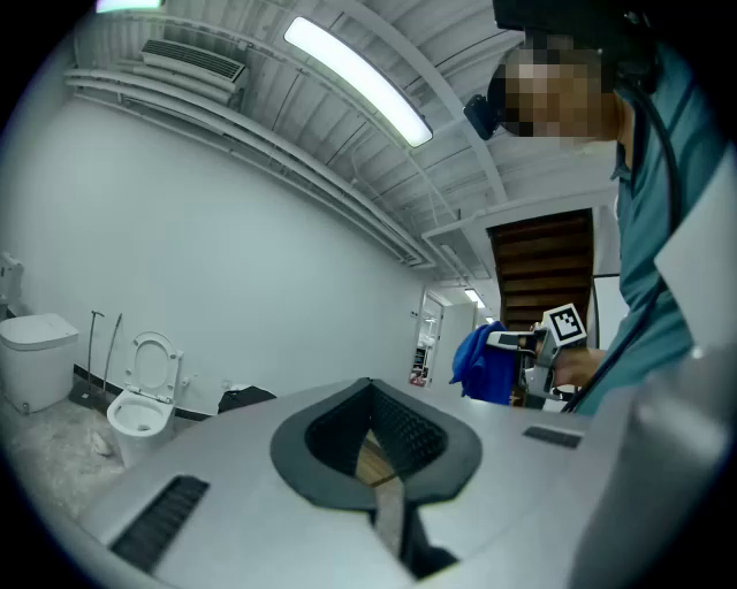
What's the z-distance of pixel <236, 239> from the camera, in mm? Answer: 1360
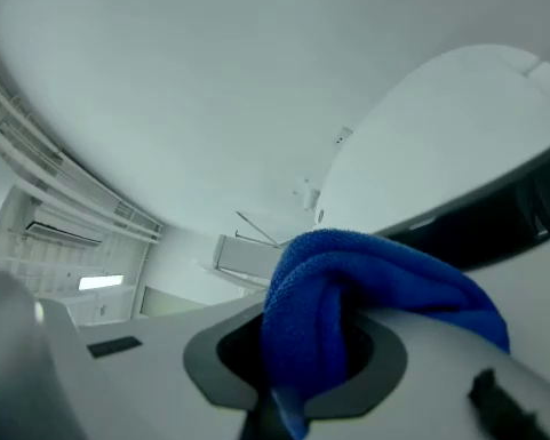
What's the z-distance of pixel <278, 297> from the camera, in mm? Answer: 76
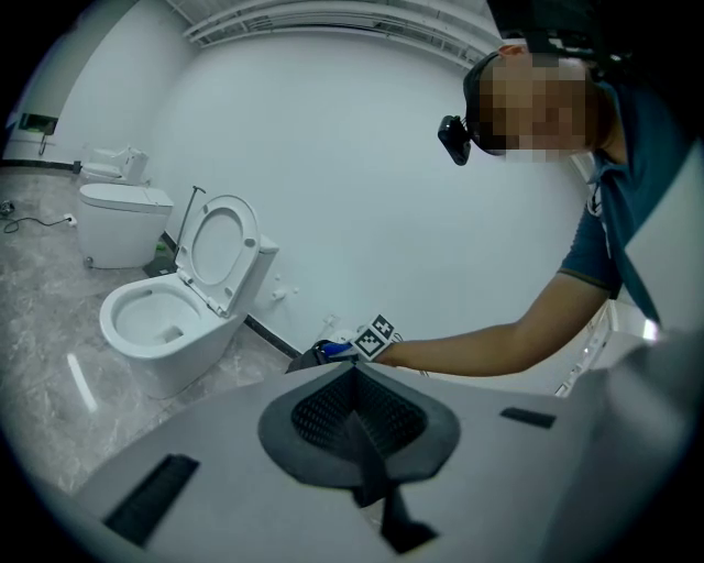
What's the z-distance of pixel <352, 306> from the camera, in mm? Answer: 990
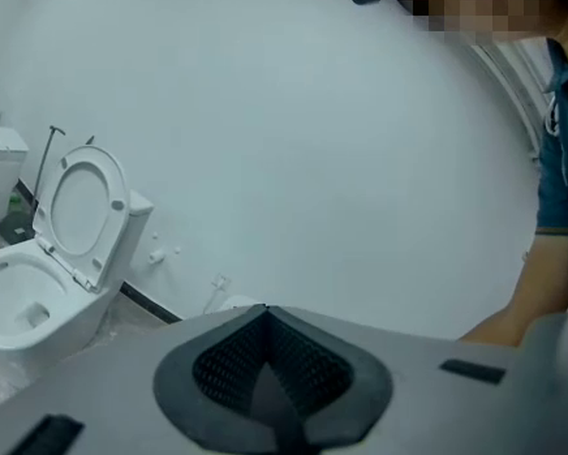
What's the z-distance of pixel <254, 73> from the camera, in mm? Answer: 793
